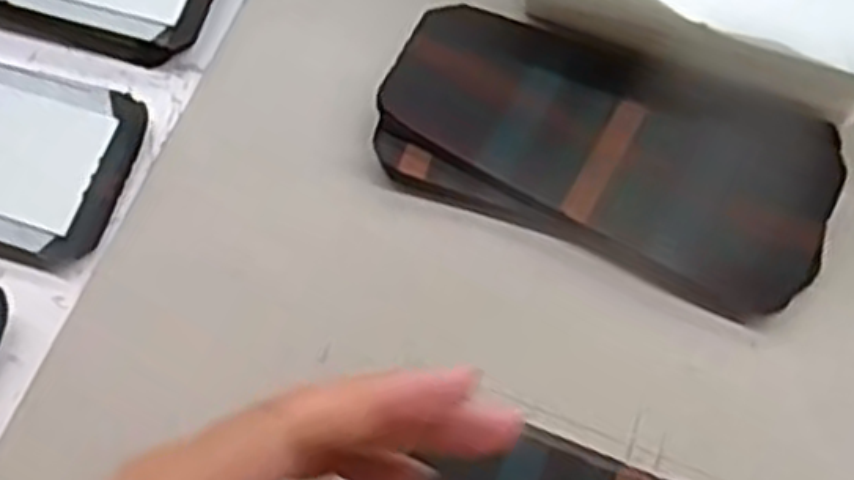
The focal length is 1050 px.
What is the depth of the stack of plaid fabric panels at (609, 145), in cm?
40.6
